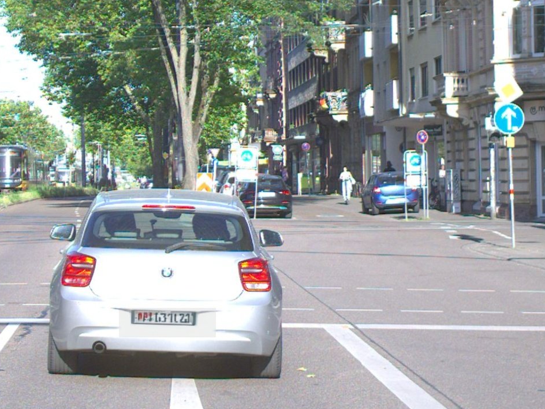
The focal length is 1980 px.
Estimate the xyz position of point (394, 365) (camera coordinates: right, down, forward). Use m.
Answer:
(1.01, 1.33, 16.56)

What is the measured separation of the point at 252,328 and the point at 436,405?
151 cm

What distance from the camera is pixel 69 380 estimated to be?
48.8 feet

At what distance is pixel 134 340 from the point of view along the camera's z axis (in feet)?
46.9

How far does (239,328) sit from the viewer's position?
14.4m

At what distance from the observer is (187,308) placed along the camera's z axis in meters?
14.3

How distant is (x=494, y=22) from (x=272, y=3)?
10.1m

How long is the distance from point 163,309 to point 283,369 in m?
1.16

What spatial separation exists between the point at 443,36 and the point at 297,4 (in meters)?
6.90

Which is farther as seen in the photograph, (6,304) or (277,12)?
(277,12)

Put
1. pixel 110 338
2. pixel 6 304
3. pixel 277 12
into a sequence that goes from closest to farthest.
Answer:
pixel 110 338 → pixel 6 304 → pixel 277 12

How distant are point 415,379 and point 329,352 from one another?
6.74 feet

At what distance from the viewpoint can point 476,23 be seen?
6976 cm

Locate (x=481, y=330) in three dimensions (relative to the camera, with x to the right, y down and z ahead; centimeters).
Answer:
(212, 127, 2030)

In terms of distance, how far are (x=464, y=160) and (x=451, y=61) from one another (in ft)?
17.1

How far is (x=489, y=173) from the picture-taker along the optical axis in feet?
222

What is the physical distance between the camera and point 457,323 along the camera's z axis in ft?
69.3

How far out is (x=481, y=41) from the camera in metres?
69.4

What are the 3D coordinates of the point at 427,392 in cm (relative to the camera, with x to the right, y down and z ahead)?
(114, 137, 1463)

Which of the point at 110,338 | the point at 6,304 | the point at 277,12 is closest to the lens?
the point at 110,338

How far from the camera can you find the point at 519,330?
20400 millimetres

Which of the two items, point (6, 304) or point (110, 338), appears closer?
point (110, 338)
